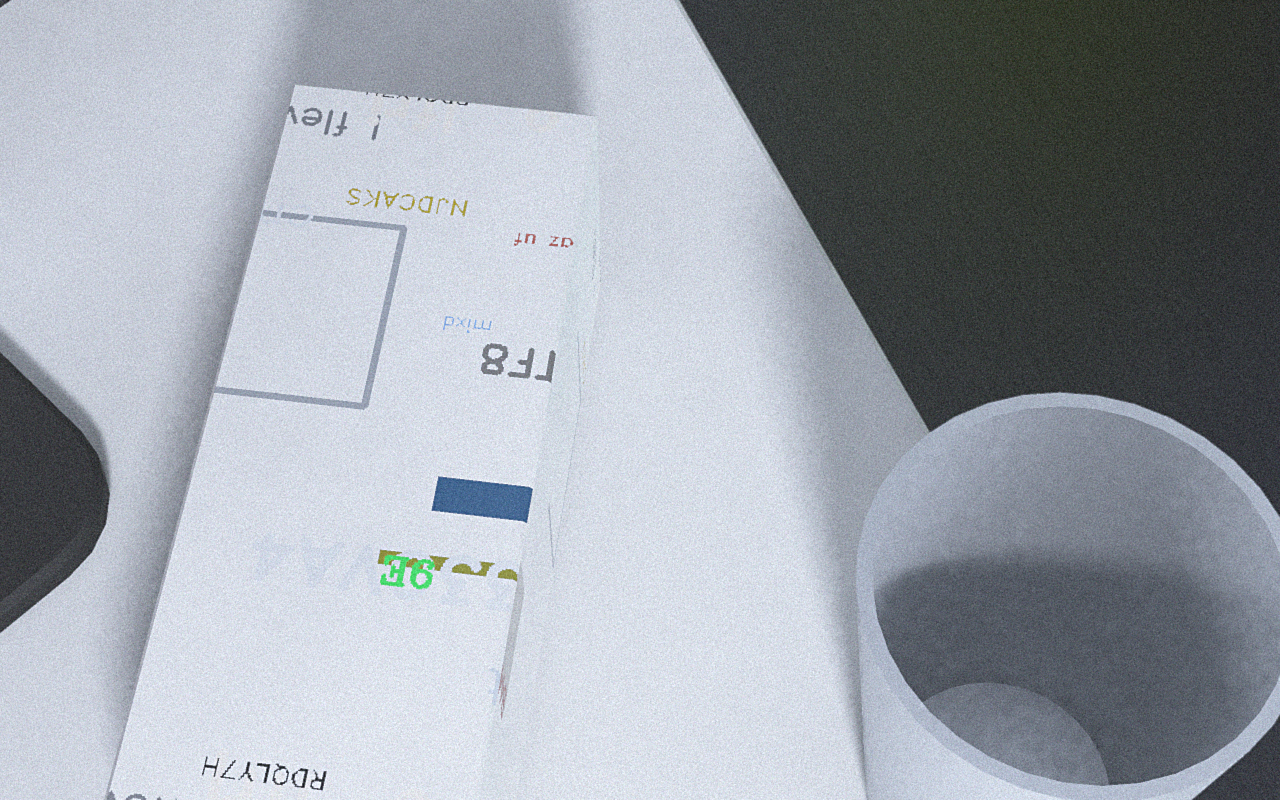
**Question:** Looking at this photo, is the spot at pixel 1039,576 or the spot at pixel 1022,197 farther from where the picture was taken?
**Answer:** It would be the spot at pixel 1022,197.

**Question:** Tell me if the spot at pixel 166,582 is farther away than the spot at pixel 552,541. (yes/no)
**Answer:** no

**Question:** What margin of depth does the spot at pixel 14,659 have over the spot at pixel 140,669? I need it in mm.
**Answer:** Around 77 millimetres deeper.

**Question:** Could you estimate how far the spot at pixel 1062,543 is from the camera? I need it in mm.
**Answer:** Somewhere near 446 millimetres.

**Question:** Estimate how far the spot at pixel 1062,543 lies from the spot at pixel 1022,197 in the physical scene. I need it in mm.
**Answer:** Roughly 924 millimetres in a straight line.

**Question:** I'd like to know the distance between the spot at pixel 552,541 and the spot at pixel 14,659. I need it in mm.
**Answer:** approx 128 millimetres

